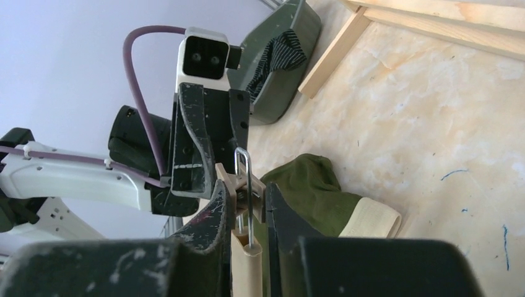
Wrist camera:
Operator: Answer left or right: which side of the hand is the cloth at pixel (283, 57) on in the photo?
Robot: right
Operator: Determine whether a 100 mm forward translation of the gripper moves the fingertips beyond the point level with the cloth at pixel (283, 57).
Robot: No
Operator: With respect to the metal hook at pixel (248, 194), does the cloth at pixel (283, 57) appear down or up in the frame?
Robot: up
Operator: The cloth at pixel (283, 57) stays put; to reach it, must the metal hook at pixel (248, 194) move farther from the camera or closer to it?
Robot: farther
